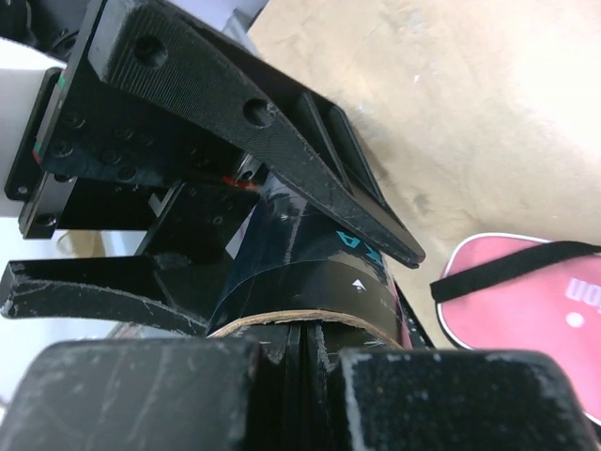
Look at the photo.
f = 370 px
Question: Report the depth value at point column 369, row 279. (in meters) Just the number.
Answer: 0.111

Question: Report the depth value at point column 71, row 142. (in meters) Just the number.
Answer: 0.102

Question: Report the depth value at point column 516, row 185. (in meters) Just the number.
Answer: 0.325

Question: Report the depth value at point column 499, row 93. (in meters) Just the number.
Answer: 0.338

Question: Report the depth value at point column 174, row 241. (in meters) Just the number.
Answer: 0.153

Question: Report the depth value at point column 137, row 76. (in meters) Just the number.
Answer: 0.083

